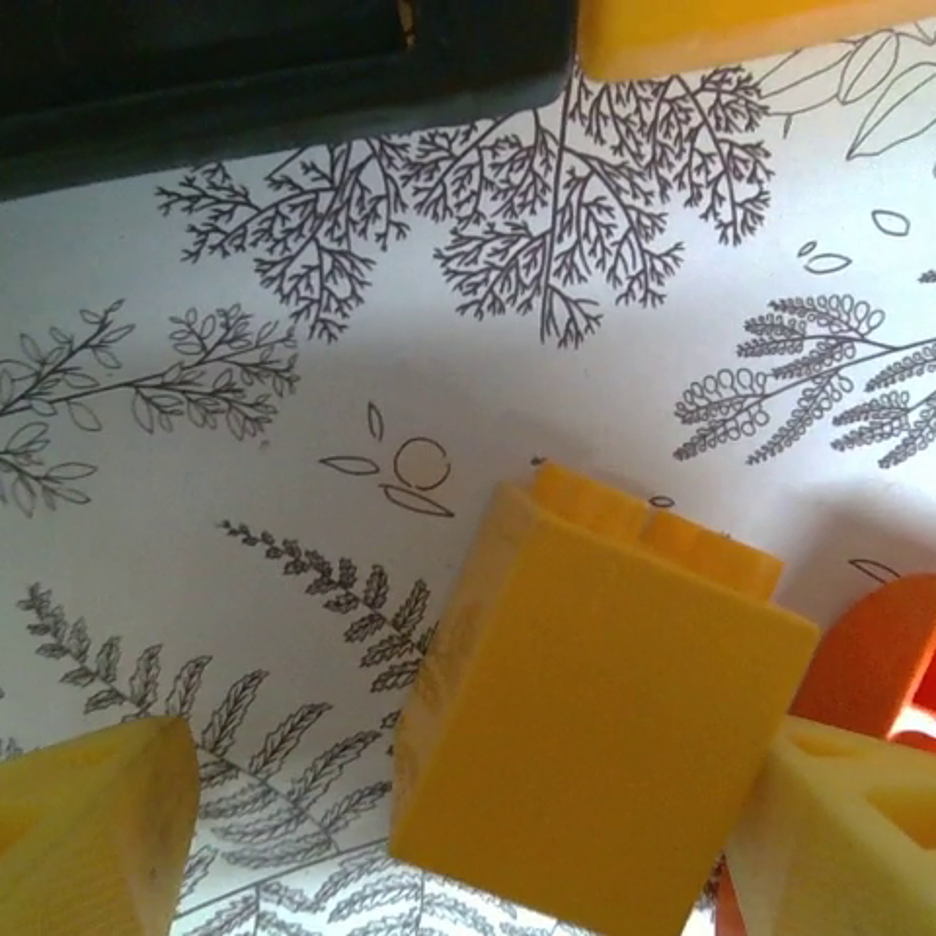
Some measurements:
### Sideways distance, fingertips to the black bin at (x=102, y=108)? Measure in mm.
32 millimeters left

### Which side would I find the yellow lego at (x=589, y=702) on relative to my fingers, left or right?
right

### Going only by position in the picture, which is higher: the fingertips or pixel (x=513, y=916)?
the fingertips

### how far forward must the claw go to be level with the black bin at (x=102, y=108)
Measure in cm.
0.5 centimeters

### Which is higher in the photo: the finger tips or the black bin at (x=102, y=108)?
the black bin at (x=102, y=108)

